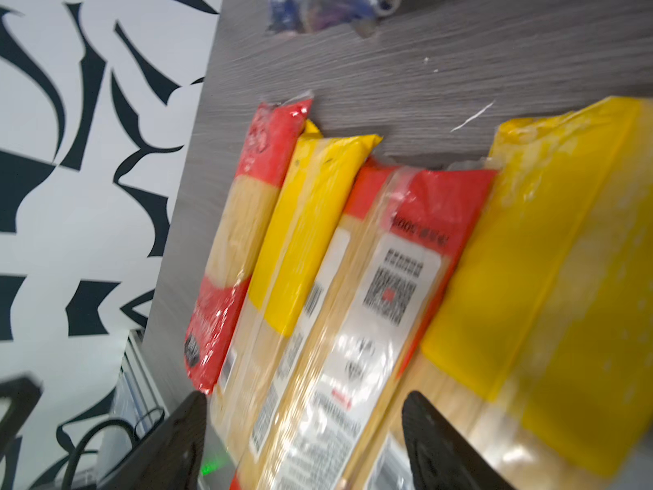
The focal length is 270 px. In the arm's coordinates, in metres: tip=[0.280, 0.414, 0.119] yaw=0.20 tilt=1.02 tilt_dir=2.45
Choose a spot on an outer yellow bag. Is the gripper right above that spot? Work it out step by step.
Outer yellow bag: at (327, 160)
Spot straight below the gripper: (403, 374)
Gap right in the image ≈ -0.041 m
Gap up in the image ≈ 0.133 m
Image right, in the arm's axes = (cos(yaw), sin(yaw)) = (cos(0.20), sin(0.20)) = (0.980, 0.199)
Image up, in the arm's axes = (-sin(yaw), cos(yaw)) = (-0.199, 0.980)
Move = gap right * image right + gap up * image up = -0.041 * (0.980, 0.199) + 0.133 * (-0.199, 0.980) = (-0.067, 0.122) m
Target = tip + move = (0.280, 0.414) + (-0.067, 0.122) = (0.213, 0.536) m
Distance to move = sqrt((-0.067)^2 + 0.122^2) = 0.139 m
Lined up (within 0.02 m)? 0.139 >= 0.02, so no
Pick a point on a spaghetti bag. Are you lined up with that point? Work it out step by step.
Spaghetti bag: at (278, 123)
Spot straight below the gripper: (403, 374)
Gap right in the image ≈ -0.095 m
Gap up in the image ≈ 0.189 m
Image right, in the arm's axes = (cos(yaw), sin(yaw)) = (cos(0.20), sin(0.20)) = (0.980, 0.199)
Image up, in the arm's axes = (-sin(yaw), cos(yaw)) = (-0.199, 0.980)
Move = gap right * image right + gap up * image up = -0.095 * (0.980, 0.199) + 0.189 * (-0.199, 0.980) = (-0.131, 0.166) m
Target = tip + move = (0.280, 0.414) + (-0.131, 0.166) = (0.149, 0.580) m
Distance to move = sqrt((-0.131)^2 + 0.166^2) = 0.211 m
Lined up (within 0.02 m)? 0.211 >= 0.02, so no
